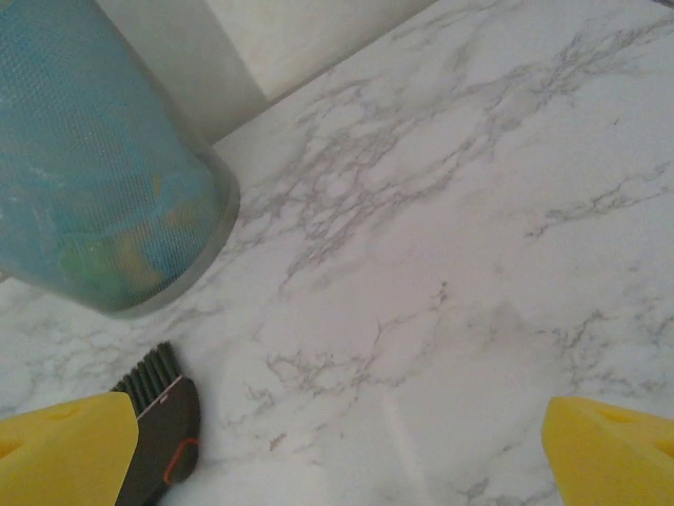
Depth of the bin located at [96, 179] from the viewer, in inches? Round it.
About 11 in
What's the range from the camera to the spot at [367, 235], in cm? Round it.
About 34 cm
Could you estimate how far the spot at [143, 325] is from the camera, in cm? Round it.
About 41 cm
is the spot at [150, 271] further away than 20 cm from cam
Yes
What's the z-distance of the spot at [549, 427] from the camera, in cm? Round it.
About 9 cm
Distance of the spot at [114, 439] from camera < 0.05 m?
No
